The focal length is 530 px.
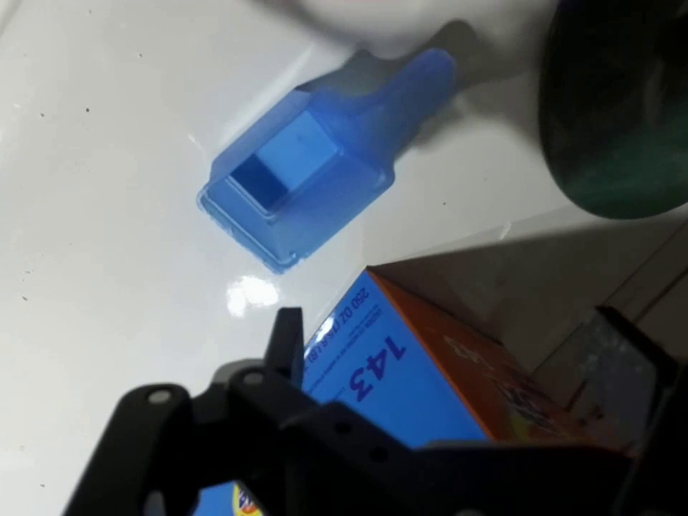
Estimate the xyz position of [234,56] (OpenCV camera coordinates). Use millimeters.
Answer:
(-52, -95, 250)

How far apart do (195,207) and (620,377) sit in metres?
0.218

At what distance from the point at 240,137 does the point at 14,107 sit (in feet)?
0.325

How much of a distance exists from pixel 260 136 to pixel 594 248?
0.902 ft

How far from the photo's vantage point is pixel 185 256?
296 mm

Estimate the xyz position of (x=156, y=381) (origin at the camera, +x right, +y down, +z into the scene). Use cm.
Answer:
(-11.9, 7.9, 33.5)

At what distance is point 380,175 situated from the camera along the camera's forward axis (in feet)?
0.977

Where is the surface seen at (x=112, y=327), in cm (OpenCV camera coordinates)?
(-13.4, 4.0, 30.4)

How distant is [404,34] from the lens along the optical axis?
10.69 inches

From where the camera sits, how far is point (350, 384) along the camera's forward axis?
298 mm

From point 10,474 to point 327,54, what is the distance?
324 millimetres

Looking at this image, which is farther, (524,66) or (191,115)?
(524,66)

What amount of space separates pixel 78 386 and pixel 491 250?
283 millimetres

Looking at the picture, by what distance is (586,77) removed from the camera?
305mm

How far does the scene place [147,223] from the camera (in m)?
0.279

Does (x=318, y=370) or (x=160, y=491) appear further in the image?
(x=318, y=370)

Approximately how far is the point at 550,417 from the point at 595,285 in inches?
6.27

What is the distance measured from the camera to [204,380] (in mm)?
348

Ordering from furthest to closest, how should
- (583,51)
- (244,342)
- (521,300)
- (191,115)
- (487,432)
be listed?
(521,300)
(244,342)
(583,51)
(191,115)
(487,432)

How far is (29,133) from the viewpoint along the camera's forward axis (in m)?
0.239

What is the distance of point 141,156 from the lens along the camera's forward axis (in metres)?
0.260

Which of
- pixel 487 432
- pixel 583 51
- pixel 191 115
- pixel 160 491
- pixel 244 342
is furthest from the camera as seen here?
pixel 244 342

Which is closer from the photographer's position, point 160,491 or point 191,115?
point 160,491
